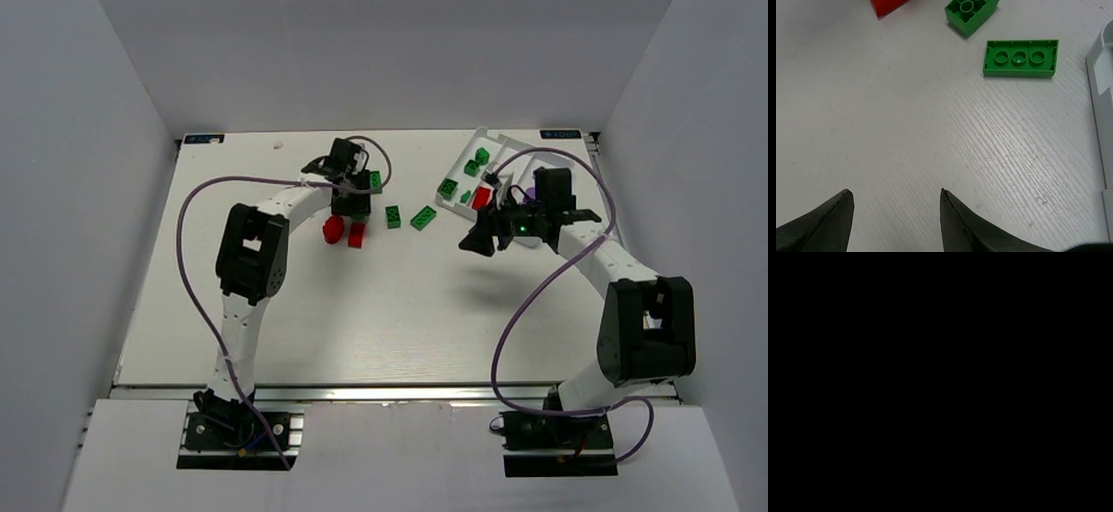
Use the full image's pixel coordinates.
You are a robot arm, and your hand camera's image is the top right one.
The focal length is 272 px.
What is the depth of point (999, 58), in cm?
26.3
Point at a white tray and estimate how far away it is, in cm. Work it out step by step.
Pixel: (1101, 100)
Opposite edges: (1107, 25), (1107, 232)
Apparent size = 232 - 25 = 207 px
True size ≈ 16.8 cm
Distance from the camera = focal length · true size / apparent size = 272 · 16.8 / 207 = 22.1 cm
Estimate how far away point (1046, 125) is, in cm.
24.8
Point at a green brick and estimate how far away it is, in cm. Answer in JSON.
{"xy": [971, 12], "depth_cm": 26.7}
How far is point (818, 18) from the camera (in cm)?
35.0
